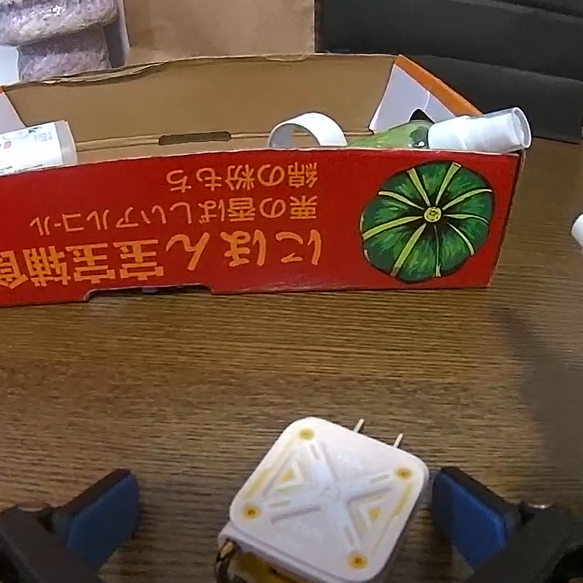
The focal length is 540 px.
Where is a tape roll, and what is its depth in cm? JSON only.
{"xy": [311, 124], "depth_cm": 30.3}
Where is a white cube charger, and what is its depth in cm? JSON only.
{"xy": [326, 510], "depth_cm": 12.0}
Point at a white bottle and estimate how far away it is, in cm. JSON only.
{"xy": [19, 152], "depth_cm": 24.7}
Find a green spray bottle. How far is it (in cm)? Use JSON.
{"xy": [443, 134], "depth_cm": 20.8}
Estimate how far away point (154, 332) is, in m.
0.224
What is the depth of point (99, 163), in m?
0.192
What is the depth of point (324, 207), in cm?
21.3
